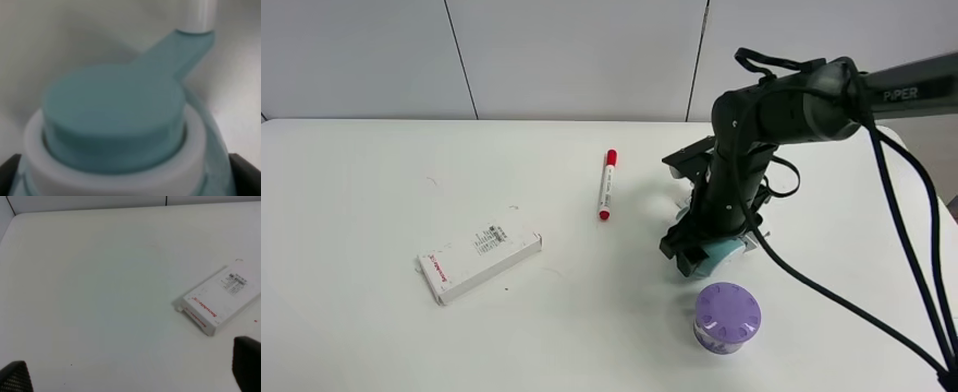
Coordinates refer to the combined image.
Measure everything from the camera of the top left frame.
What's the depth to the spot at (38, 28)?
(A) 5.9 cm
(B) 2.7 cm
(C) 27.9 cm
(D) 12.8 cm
(D) 12.8 cm
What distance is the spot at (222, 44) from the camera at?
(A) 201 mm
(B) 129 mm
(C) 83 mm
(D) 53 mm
(B) 129 mm
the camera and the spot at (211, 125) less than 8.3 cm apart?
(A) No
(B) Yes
(A) No
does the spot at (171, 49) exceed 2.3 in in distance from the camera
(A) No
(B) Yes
(B) Yes
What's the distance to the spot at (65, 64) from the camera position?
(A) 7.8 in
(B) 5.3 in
(B) 5.3 in
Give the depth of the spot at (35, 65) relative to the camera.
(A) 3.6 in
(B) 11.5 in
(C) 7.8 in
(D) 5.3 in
(D) 5.3 in
